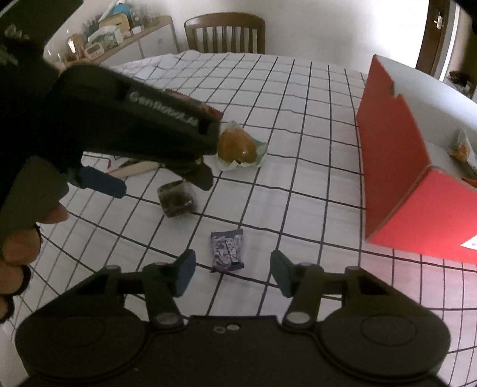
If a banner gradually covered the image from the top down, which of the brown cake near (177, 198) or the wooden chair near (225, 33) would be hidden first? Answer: The wooden chair
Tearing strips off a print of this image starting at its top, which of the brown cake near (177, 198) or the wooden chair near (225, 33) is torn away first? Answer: The wooden chair
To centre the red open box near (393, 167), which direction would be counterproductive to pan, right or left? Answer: Left
